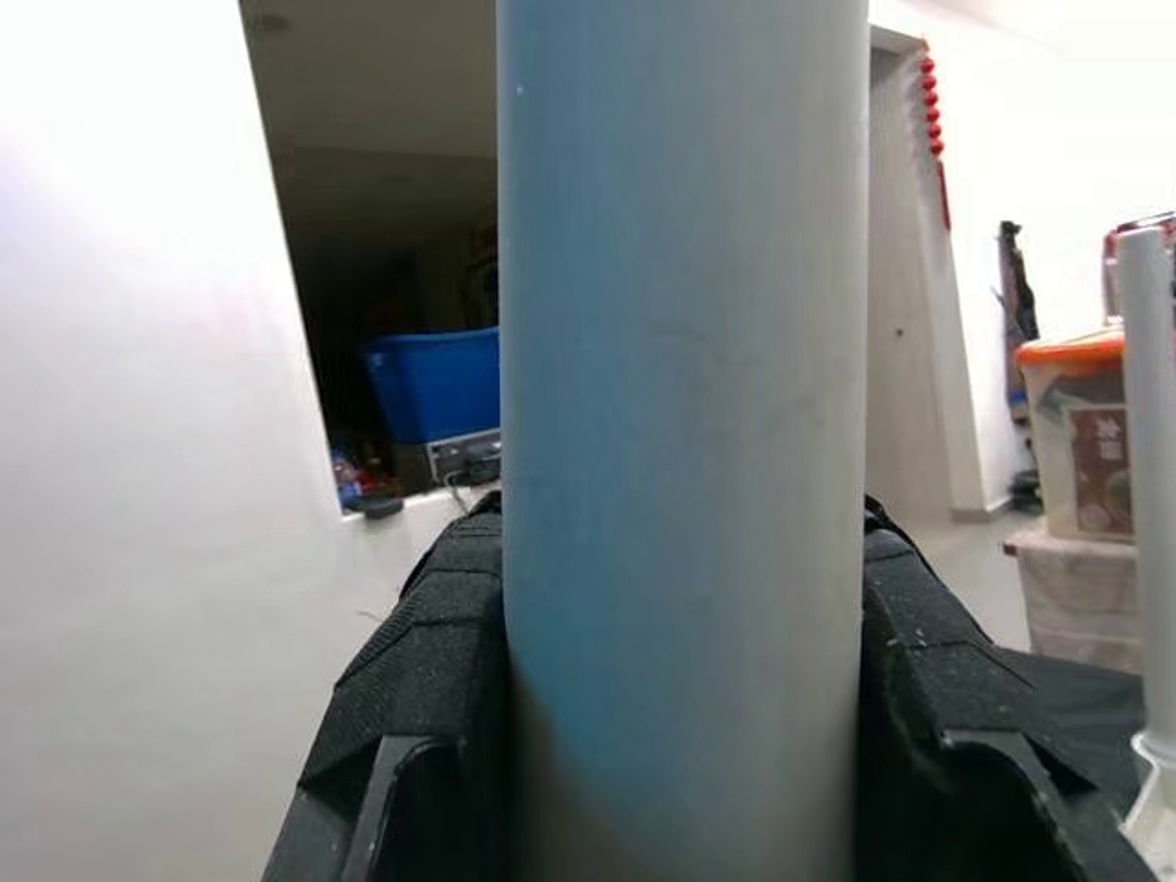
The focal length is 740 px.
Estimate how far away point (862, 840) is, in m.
0.067
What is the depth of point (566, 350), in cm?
6.3
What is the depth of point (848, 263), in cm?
6.3
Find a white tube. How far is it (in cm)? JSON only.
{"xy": [684, 136], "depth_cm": 5.8}
